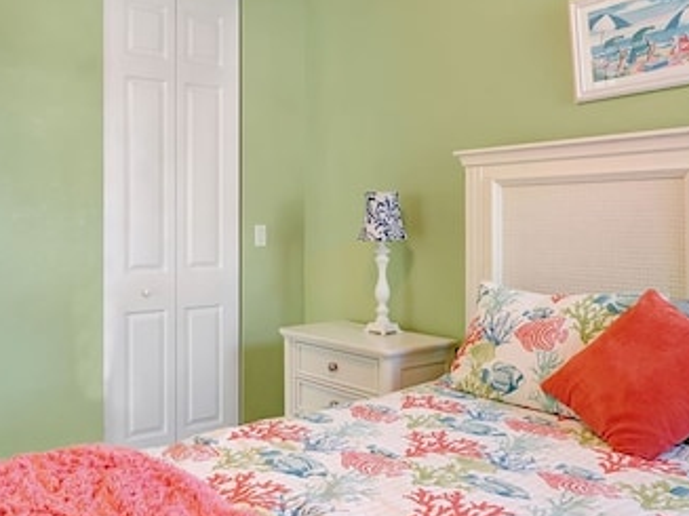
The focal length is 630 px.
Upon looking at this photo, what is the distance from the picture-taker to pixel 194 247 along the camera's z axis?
3.02m

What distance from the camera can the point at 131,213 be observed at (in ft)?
9.13

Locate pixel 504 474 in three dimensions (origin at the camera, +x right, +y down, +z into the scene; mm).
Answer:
(324, 461, 1423)

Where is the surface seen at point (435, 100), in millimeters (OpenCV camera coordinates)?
(364, -681, 2838)

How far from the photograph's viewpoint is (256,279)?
10.8 feet

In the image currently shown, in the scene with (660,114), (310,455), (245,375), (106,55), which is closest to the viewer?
(310,455)

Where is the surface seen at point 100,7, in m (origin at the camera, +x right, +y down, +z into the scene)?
(-1.09, -1.12, 2.64)

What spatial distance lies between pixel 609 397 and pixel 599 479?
0.30m

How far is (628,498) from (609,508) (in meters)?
0.09

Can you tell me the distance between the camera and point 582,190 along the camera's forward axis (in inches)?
93.1

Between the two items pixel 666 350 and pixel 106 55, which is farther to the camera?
pixel 106 55

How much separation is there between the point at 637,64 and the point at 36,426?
8.60 ft

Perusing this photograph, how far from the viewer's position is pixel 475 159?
2.62 metres

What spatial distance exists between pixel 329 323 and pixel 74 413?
129 cm

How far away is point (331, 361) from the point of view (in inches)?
107

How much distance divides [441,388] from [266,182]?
162 centimetres

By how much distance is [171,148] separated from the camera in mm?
2921

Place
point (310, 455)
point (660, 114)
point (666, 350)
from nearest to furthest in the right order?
point (310, 455) → point (666, 350) → point (660, 114)

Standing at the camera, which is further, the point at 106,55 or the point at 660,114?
the point at 106,55

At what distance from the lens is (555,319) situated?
2.03 metres

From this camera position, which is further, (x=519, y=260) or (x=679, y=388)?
(x=519, y=260)

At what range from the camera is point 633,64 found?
7.49ft

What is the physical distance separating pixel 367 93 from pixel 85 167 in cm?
140
